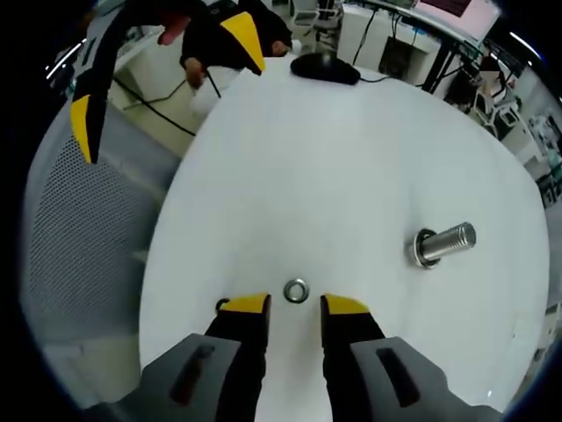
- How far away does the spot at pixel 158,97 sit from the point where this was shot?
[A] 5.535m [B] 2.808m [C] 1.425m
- C
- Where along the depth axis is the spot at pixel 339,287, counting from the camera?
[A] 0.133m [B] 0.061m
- A
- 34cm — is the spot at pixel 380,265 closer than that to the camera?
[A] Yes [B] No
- A
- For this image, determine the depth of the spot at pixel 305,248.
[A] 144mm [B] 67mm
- A
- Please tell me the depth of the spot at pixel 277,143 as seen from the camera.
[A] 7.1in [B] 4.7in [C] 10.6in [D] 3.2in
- A
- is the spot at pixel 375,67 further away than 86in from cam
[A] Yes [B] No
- B
